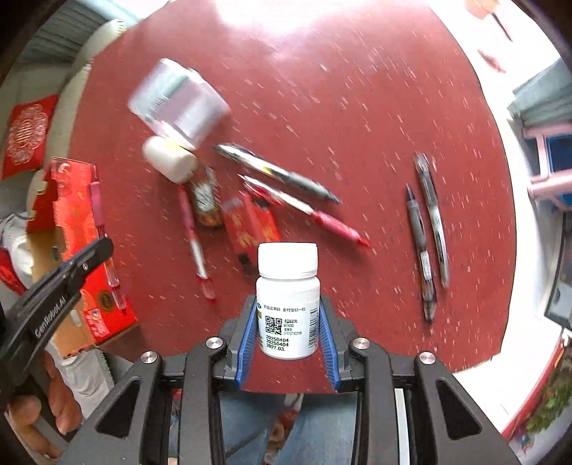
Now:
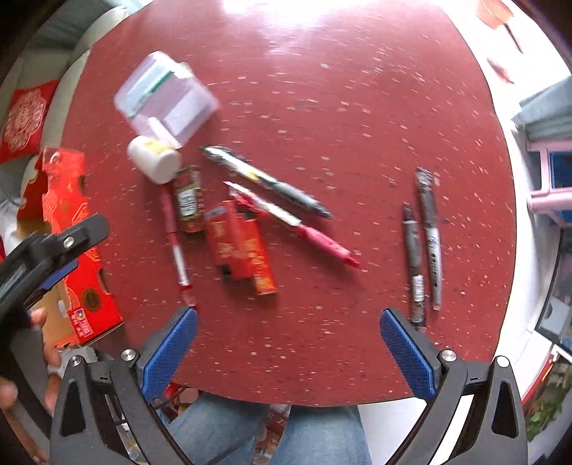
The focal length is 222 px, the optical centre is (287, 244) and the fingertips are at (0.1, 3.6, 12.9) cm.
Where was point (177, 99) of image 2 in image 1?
[190, 102]
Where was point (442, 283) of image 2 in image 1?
[448, 260]
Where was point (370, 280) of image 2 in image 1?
[381, 260]
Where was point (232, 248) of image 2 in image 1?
[250, 237]
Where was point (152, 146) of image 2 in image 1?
[169, 147]
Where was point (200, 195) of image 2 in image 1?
[217, 190]
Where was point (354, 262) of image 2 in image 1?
[365, 243]
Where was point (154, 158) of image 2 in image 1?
[171, 158]
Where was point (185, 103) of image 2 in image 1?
[197, 106]
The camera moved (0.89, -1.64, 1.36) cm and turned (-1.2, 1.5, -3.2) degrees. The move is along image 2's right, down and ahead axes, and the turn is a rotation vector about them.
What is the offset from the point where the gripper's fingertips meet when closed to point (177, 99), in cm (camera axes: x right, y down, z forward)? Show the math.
Same point in image 1: (190, 102)
Lens distortion: too large to triangulate
Estimated depth ≈ 15.1 cm
Right of the camera ≈ -10.0 cm
Down from the camera ≈ -13.2 cm
From the fingertips = (right, down, depth) - fingertips = (-10.0, -13.2, 15.1) - (0.1, 3.6, 12.9) = (-10.1, -16.8, 2.2) cm
Between the fingers? no
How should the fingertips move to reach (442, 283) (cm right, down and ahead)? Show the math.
Same point in image 1: (448, 260)
Lens distortion: too large to triangulate
Estimated depth ≈ 17.8 cm
Right of the camera ≈ 15.4 cm
Down from the camera ≈ 3.9 cm
From the fingertips = (right, down, depth) - fingertips = (15.4, 3.9, 17.8) - (0.1, 3.6, 12.9) = (15.3, 0.3, 4.9) cm
Between the fingers? no
